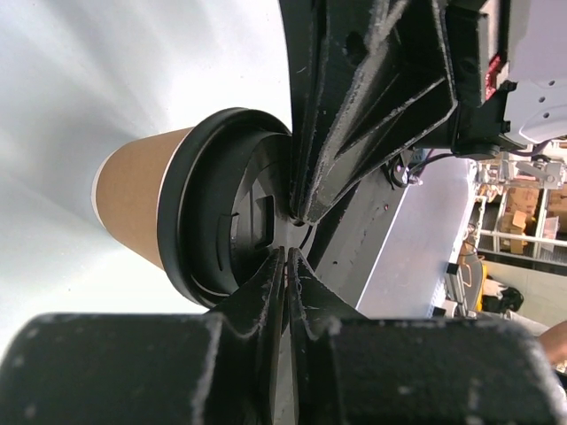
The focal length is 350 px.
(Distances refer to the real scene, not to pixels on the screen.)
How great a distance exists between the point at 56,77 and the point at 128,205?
80 mm

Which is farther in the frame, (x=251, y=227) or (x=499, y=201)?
(x=499, y=201)

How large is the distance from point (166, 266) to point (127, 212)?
40 mm

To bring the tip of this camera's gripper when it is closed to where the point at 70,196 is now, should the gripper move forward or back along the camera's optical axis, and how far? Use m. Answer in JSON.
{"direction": "forward", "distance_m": 0.029}

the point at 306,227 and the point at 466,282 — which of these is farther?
the point at 466,282

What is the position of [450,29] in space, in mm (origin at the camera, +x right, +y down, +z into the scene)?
(52, -59, 109)

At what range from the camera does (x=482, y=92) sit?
0.426 ft

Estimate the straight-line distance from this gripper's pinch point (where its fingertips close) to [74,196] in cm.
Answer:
11.7

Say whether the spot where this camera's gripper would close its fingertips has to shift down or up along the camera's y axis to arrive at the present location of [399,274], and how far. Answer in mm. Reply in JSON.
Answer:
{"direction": "down", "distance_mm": 82}

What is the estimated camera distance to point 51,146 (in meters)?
0.169

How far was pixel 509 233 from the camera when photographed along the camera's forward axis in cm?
384.9

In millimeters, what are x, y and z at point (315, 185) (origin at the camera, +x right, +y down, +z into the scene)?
(12, -12, 141)

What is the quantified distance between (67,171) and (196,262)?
10.2cm

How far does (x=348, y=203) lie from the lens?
40.8 cm

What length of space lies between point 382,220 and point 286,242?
353 mm

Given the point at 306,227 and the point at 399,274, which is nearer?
the point at 306,227

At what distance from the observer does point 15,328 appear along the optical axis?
16.7 cm

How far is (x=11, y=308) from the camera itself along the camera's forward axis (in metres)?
0.165

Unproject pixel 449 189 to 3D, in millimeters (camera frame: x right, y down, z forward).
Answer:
(360, -56, 761)

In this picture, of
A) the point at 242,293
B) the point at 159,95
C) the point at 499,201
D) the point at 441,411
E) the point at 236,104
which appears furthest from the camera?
the point at 499,201

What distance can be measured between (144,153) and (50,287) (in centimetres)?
9.2

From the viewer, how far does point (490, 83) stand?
0.431 ft

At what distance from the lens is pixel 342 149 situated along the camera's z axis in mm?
137

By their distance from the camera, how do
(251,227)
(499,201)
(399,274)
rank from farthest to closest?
1. (499,201)
2. (399,274)
3. (251,227)

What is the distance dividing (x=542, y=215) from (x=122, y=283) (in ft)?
14.980

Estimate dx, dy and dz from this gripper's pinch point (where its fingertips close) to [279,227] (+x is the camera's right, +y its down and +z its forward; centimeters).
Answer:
(-0.1, -1.2, 0.1)

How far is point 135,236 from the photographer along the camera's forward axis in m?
0.149
